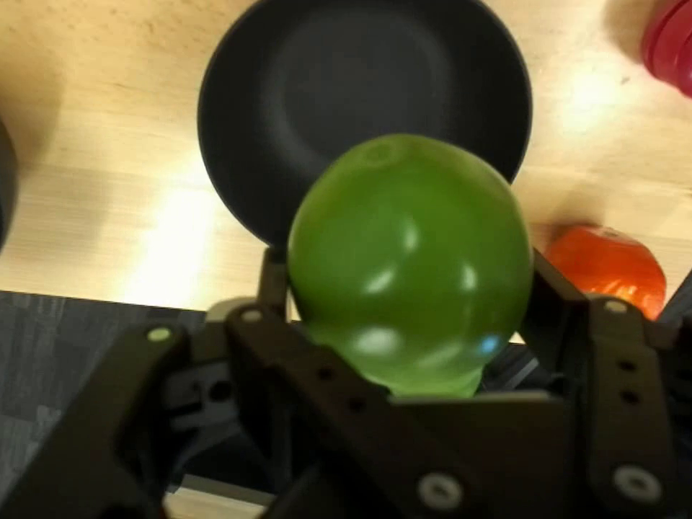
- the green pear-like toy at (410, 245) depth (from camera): 4.9 in
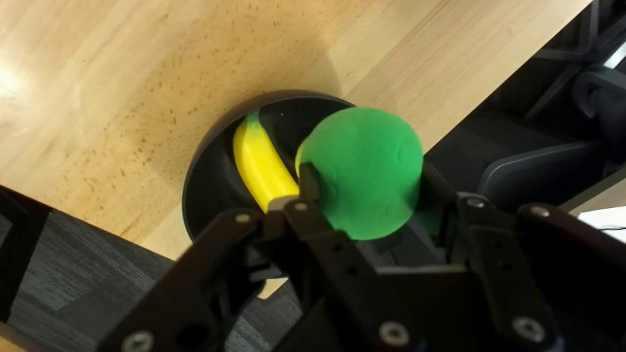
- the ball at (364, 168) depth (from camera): 5.9 in
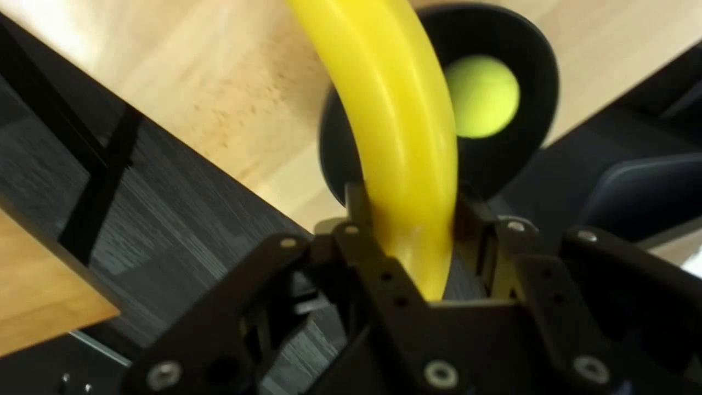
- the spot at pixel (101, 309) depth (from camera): 22.5 in
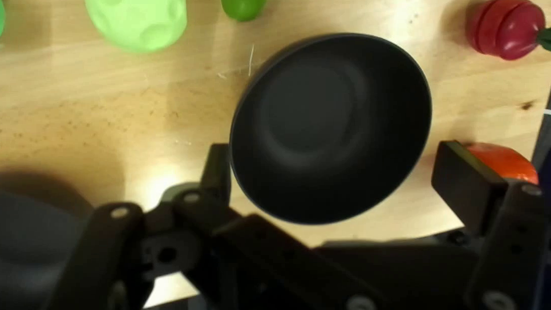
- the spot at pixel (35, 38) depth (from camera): 10.9 in
